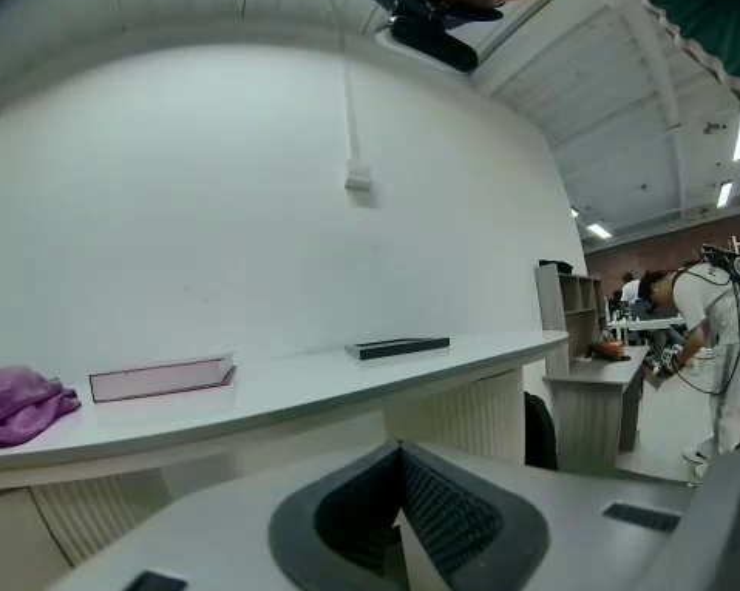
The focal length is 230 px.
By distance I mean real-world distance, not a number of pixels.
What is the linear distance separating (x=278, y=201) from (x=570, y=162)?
3272 mm

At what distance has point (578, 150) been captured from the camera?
185.4 centimetres

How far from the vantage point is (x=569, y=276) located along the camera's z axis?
1.050 metres

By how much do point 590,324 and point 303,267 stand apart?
1.778 meters

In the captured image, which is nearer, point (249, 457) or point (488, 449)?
point (488, 449)

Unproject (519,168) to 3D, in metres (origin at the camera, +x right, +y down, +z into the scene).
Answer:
(0.932, -0.848, 1.258)

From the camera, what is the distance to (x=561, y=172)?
226.4 centimetres

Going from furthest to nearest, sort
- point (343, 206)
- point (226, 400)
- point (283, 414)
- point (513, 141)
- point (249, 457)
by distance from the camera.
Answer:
1. point (513, 141)
2. point (343, 206)
3. point (249, 457)
4. point (226, 400)
5. point (283, 414)

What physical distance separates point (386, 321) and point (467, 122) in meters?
1.261

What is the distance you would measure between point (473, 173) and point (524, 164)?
66.3cm

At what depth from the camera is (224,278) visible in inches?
23.07

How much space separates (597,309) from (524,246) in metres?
0.887

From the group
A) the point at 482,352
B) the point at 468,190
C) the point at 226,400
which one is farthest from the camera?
the point at 468,190

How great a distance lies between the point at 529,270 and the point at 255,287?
123.7 centimetres

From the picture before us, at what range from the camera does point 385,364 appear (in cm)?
25.4

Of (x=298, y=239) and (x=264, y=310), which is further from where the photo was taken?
(x=298, y=239)

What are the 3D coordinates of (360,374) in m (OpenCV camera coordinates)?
(-0.010, 0.075, 0.215)

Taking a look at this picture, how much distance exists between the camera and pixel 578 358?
3.697ft

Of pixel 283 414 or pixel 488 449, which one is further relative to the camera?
pixel 488 449

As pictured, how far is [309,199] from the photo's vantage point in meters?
0.715

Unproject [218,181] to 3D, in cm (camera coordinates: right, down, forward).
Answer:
(-45.6, -35.2, 62.5)

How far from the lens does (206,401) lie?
6.20 inches

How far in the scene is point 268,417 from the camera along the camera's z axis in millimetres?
124
